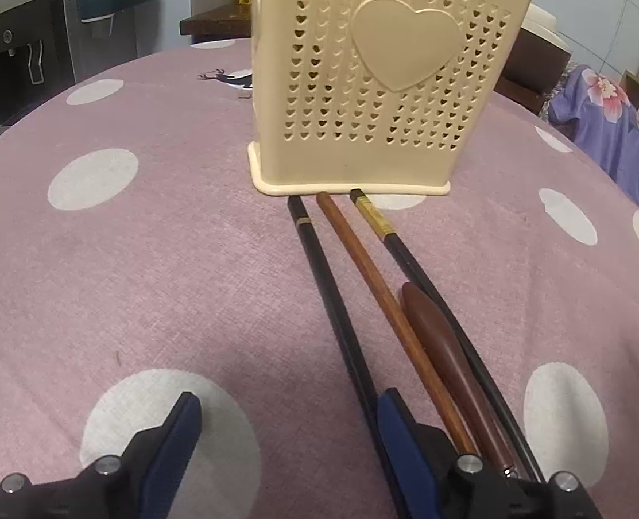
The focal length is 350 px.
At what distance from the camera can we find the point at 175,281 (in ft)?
0.496

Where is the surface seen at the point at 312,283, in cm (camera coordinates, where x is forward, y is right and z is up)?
(16.1, -0.3, -1.1)

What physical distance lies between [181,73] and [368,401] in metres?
0.376

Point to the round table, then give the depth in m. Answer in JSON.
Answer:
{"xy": [116, 292], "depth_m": 0.142}

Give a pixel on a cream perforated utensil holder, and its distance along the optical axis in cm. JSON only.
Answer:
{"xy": [380, 80], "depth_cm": 15.6}

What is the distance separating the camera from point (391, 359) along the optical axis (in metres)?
0.141

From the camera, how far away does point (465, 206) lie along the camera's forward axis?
0.223m

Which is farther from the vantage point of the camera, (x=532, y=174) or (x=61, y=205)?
(x=532, y=174)

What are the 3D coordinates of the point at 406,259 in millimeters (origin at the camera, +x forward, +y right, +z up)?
(173, 43, 0)

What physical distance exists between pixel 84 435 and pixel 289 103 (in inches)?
6.72

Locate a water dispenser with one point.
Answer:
(19, 34)

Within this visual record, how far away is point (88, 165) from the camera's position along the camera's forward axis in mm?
206

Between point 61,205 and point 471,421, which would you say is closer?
point 471,421

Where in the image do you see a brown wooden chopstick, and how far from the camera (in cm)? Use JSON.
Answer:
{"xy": [380, 298], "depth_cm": 15.8}

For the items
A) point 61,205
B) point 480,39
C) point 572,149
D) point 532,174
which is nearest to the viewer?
point 480,39

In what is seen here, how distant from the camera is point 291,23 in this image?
0.126 metres

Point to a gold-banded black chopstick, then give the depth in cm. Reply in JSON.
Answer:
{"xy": [409, 258], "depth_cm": 17.4}

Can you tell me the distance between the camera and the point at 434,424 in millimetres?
123

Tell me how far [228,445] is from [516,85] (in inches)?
30.44

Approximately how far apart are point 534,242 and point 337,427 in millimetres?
189

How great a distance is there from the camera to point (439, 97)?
17.0 centimetres

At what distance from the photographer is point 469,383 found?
0.415 ft

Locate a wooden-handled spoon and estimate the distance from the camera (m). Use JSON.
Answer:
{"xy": [444, 355], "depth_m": 0.135}
